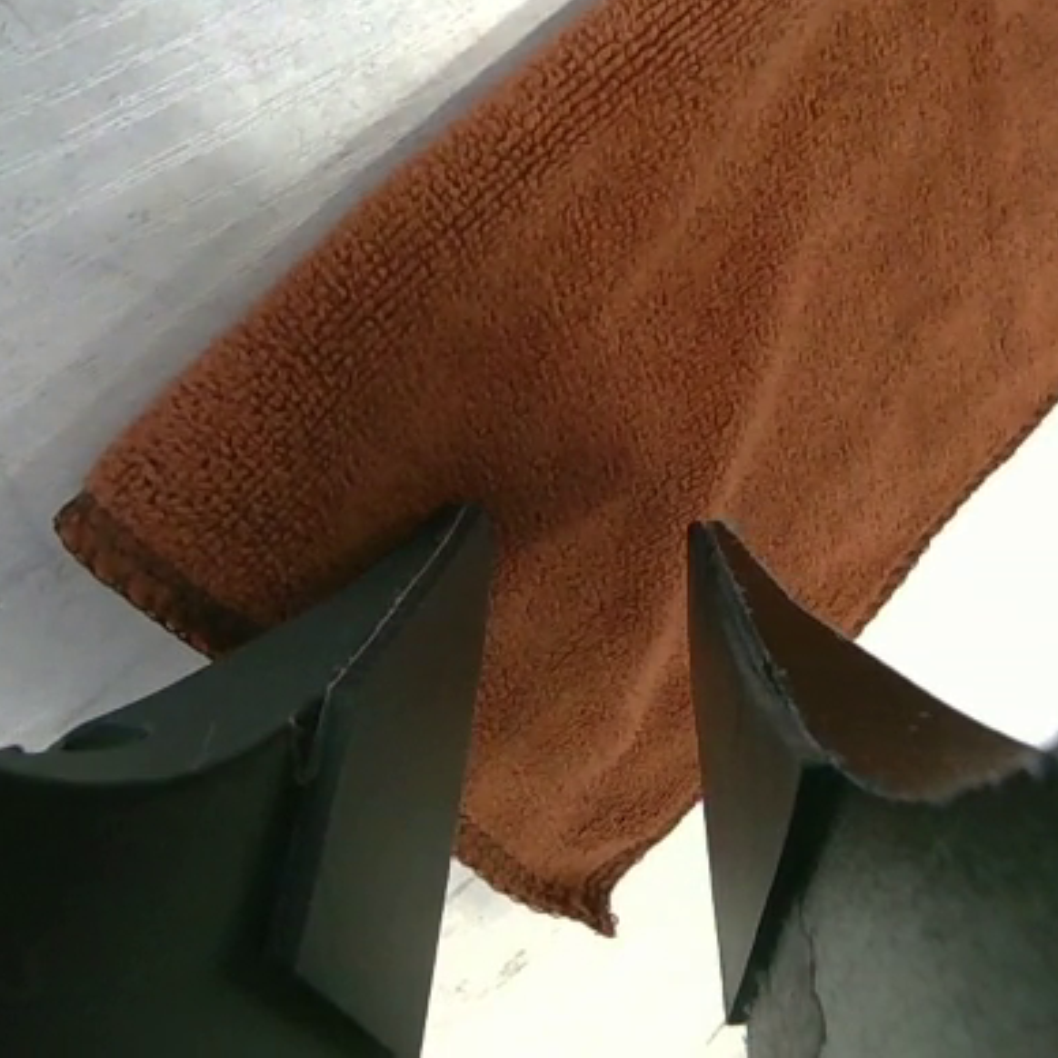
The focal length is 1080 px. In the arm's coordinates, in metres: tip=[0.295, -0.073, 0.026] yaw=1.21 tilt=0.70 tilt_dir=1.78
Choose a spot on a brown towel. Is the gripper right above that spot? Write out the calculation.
Brown towel: at (773, 252)
Spot straight below the gripper: (551, 510)
Offset right in the image ≈ 0.040 m
Offset up in the image ≈ 0.031 m
Image right, in the arm's axes = (cos(yaw), sin(yaw)) = (cos(1.21), sin(1.21)) = (0.353, 0.936)
Image up, in the arm's axes = (-sin(yaw), cos(yaw)) = (-0.936, 0.353)
Move = offset right × image right + offset up × image up = 0.040 × (0.353, 0.936) + 0.031 × (-0.936, 0.353) = (-0.015, 0.048) m
New position = tip + move = (0.295, -0.073) + (-0.015, 0.048) = (0.280, -0.025) m
Length of the move = √((-0.015)² + 0.048²) = 0.050 m
Lined up (within 0.02 m)? 0.050 ≥ 0.02, so no
